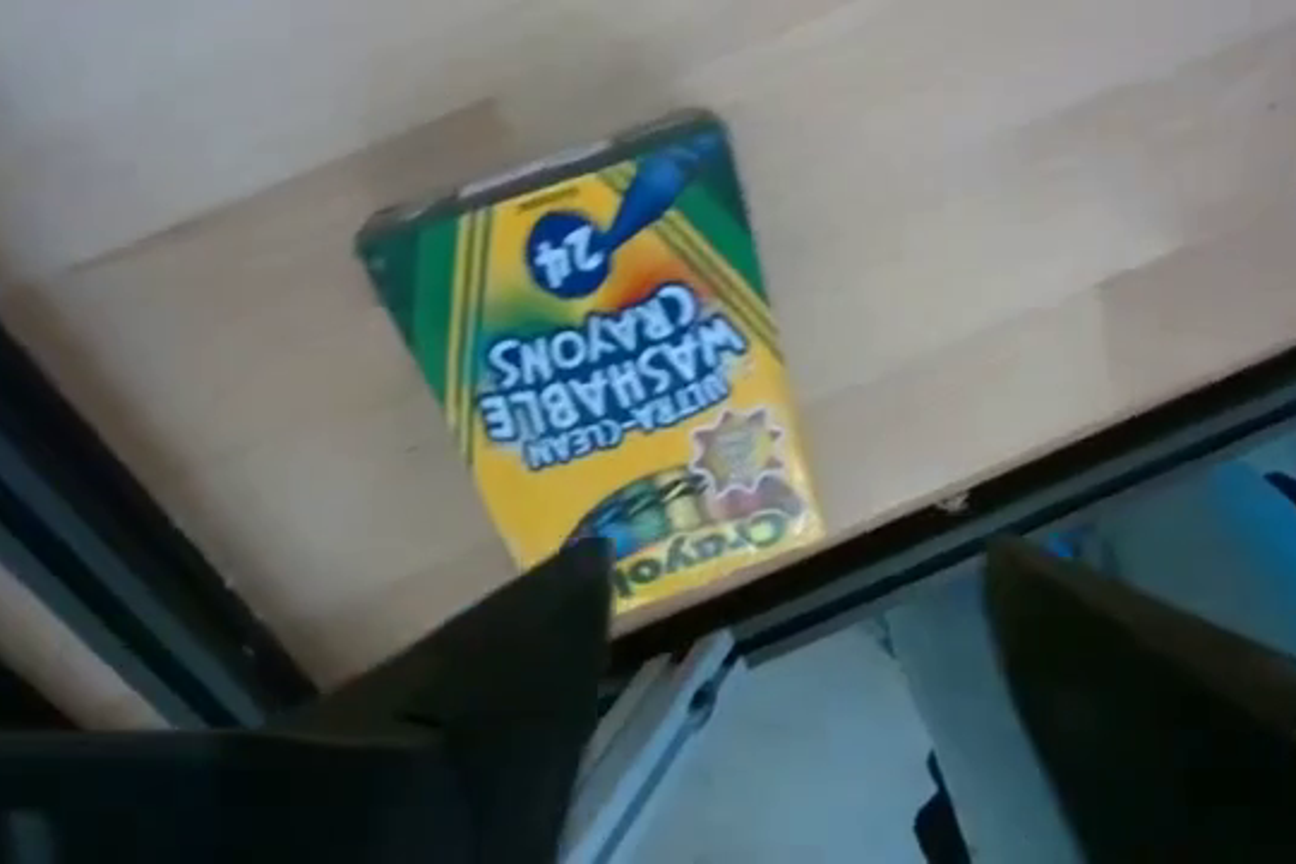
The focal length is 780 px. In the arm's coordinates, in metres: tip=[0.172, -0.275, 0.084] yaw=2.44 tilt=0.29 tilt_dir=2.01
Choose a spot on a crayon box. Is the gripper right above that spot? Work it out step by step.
Crayon box: pixel (606, 361)
Spot straight below the gripper: (685, 394)
Error right in the image ≈ -0.017 m
Error up in the image ≈ 0.009 m
Image right, in the arm's axes = (cos(yaw), sin(yaw)) = (cos(2.44), sin(2.44)) = (-0.764, 0.645)
Image up, in the arm's axes = (-sin(yaw), cos(yaw)) = (-0.645, -0.764)
Move = error right × image right + error up × image up = -0.017 × (-0.764, 0.645) + 0.009 × (-0.645, -0.764) = (0.007, -0.018) m
Target = tip + move = (0.172, -0.275) + (0.007, -0.018) = (0.179, -0.293) m
Distance to move = √(0.007² + (-0.018)²) = 0.019 m
Lined up (within 0.02 m)? 0.019 < 0.02, so yes
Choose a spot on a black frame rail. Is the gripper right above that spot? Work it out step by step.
Black frame rail: pixel (90, 553)
Spot straight below the gripper: (685, 394)
Error right in the image ≈ -0.131 m
Error up in the image ≈ -0.032 m
Image right, in the arm's axes = (cos(yaw), sin(yaw)) = (cos(2.44), sin(2.44)) = (-0.764, 0.645)
Image up, in the arm's axes = (-sin(yaw), cos(yaw)) = (-0.645, -0.764)
Move = error right × image right + error up × image up = -0.131 × (-0.764, 0.645) + (-0.032) × (-0.645, -0.764) = (0.121, -0.060) m
Target = tip + move = (0.172, -0.275) + (0.121, -0.060) = (0.293, -0.335) m
Distance to move = √(0.121² + (-0.060)²) = 0.135 m
Lined up (within 0.02 m)? 0.135 ≥ 0.02, so no
